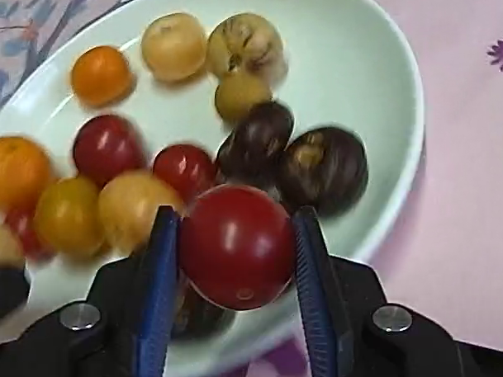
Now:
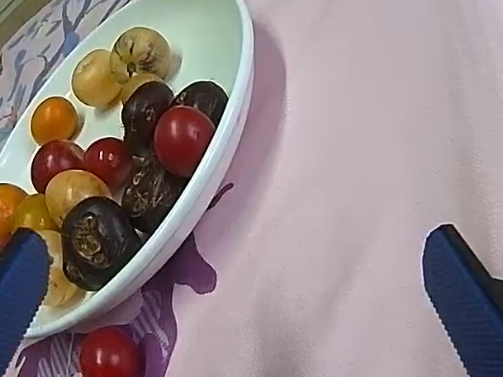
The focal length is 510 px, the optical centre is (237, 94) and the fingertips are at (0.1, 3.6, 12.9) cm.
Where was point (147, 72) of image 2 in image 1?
[254, 74]
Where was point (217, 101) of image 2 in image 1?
[357, 163]
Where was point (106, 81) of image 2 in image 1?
[187, 57]
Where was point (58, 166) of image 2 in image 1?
[114, 152]
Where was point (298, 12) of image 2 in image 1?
[443, 74]
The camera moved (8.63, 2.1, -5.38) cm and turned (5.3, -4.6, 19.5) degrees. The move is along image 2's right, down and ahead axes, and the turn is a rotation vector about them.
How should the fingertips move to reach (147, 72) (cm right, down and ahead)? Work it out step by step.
In image 1: (254, 74)
Lens distortion: small
Without the rotation = (254, 74) rotated by (-5.3, 4.6, -19.5) degrees = (295, 109)
Disparity in x = 295 - 147 = 148 px
Pixels from centre = 295 - 237 = 58 px
Depth = (focal length * move right - pixels from centre * move ahead) / disparity = (510 * 8.63 - 58 * (-5.38)) / 148 = (4401.3 - (-312.04)) / 148 = 4713.34 / 148 = 31.8 cm
Right of the camera = (x - centre x) * depth / focal length = (147 - 237) * 31.8 / 510 = -5.6 cm
Down from the camera = (y - centre y) * depth / focal length = (72 - 94) * 31.8 / 510 = -1.4 cm
From the fingertips = (right, down, depth) - fingertips = (-5.6, -1.4, 31.8) - (0.1, 3.6, 12.9) = (-5.7, -5.0, 18.9) cm
If I closed now, would that point be between the fingertips? no
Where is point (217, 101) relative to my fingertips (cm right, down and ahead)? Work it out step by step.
In image 1: (357, 163)
Lens distortion: small
Without the rotation = (357, 163) rotated by (-5.3, 4.6, -19.5) degrees = (427, 160)
Disparity in x = 427 - 217 = 210 px
Pixels from centre = 427 - 237 = 190 px
Depth = (focal length * move right - pixels from centre * move ahead) / disparity = (510 * 8.63 - 190 * (-5.38)) / 210 = (4401.3 - (-1022.2)) / 210 = 5423.5 / 210 = 25.8 cm
Right of the camera = (x - centre x) * depth / focal length = (217 - 237) * 25.8 / 510 = -1.0 cm
Down from the camera = (y - centre y) * depth / focal length = (101 - 94) * 25.8 / 510 = 0.4 cm
From the fingertips = (right, down, depth) - fingertips = (-1.0, 0.4, 25.8) - (0.1, 3.6, 12.9) = (-1.1, -3.2, 12.9) cm
If I closed now, would that point be between the fingertips? no
